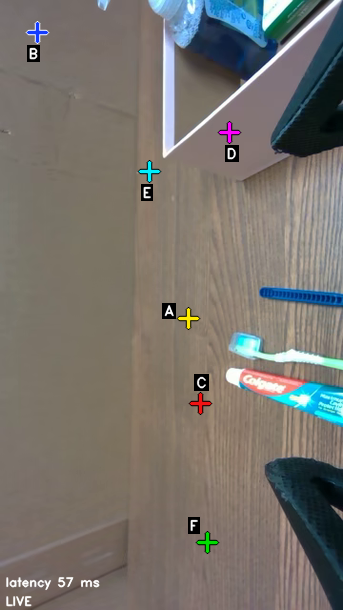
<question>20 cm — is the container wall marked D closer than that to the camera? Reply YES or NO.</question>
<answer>NO.</answer>
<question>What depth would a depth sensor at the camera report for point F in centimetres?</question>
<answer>39.8</answer>
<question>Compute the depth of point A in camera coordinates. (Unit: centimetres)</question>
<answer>44.7</answer>
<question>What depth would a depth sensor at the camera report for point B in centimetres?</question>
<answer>52.5</answer>
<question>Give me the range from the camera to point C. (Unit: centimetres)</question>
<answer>41.7</answer>
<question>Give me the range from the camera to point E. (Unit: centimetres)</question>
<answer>56.6</answer>
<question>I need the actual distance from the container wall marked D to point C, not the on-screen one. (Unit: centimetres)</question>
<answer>32.0</answer>
